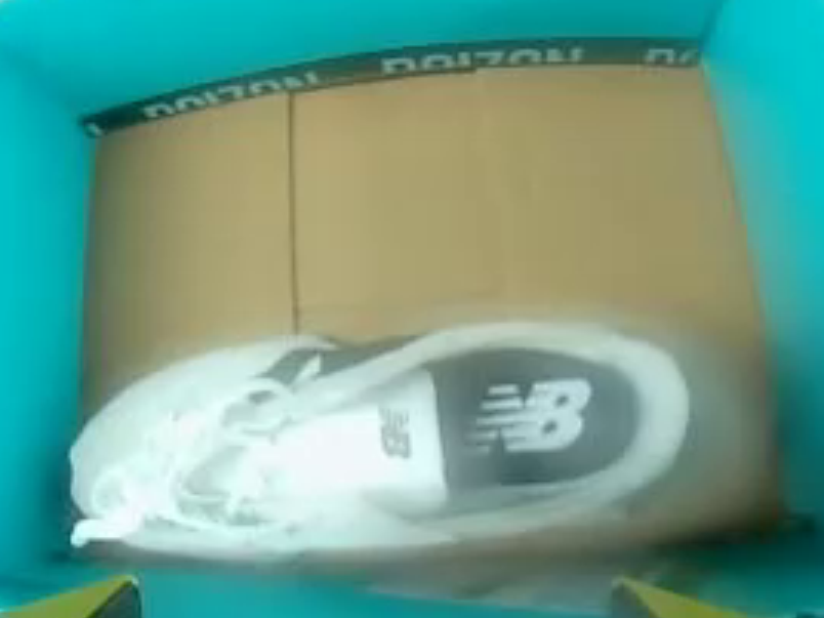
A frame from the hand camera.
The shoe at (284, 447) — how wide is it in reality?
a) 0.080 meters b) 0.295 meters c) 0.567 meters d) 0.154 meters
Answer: a
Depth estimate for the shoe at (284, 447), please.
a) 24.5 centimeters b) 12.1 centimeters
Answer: a
